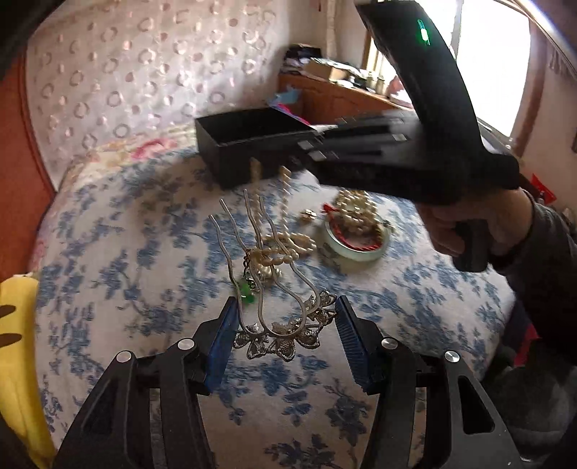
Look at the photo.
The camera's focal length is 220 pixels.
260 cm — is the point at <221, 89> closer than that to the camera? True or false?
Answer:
true
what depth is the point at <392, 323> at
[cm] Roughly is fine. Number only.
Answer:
16
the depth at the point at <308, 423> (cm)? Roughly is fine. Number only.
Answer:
11
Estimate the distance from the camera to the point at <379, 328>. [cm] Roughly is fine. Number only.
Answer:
15
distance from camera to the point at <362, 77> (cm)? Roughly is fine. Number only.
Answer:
141
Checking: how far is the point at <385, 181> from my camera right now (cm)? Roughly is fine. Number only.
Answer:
9
